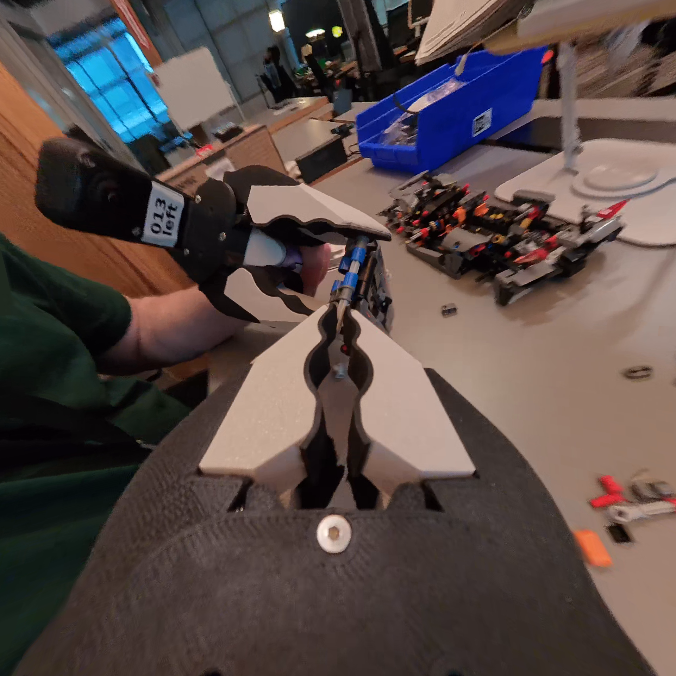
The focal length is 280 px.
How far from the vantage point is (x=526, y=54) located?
477mm

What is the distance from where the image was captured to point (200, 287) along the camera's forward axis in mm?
217

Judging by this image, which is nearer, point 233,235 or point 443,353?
point 233,235

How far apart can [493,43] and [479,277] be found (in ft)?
0.84

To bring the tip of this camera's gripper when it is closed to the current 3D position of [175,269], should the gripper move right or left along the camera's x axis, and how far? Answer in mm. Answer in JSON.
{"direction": "left", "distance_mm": 431}

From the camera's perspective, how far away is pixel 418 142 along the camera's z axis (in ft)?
1.57

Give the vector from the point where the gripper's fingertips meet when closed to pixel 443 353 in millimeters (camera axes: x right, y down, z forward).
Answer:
(98, 29, 113)

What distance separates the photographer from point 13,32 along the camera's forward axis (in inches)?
126.95

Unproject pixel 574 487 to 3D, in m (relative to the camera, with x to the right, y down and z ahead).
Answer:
(0.143, 0.090, 0.172)

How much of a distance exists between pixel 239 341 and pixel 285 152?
102.1 centimetres

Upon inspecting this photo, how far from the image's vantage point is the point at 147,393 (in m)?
0.30

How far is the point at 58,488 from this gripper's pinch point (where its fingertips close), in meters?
0.22

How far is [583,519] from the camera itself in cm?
16.1

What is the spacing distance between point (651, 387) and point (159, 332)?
1.582ft

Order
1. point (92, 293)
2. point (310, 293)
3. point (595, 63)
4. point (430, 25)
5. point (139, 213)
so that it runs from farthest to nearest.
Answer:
point (595, 63) > point (430, 25) > point (92, 293) > point (310, 293) > point (139, 213)

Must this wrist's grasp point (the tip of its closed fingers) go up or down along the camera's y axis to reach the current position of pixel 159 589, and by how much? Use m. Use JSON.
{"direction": "down", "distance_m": 0.053}

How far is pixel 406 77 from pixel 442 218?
9.510 ft

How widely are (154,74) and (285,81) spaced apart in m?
2.09

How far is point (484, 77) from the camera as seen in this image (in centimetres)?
46.8

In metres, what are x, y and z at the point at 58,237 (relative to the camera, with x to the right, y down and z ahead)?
(-0.536, -0.193, 0.544)

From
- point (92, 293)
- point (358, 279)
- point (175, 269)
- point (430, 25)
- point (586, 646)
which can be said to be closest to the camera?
point (586, 646)

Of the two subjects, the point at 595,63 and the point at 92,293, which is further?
the point at 595,63

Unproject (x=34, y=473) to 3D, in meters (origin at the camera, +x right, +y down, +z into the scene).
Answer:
(-0.196, 0.087, 0.183)

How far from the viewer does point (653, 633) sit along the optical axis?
5.08 inches

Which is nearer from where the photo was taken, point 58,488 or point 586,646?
point 586,646

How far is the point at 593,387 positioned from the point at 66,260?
2.750 feet

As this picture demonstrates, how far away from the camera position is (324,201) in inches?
6.39
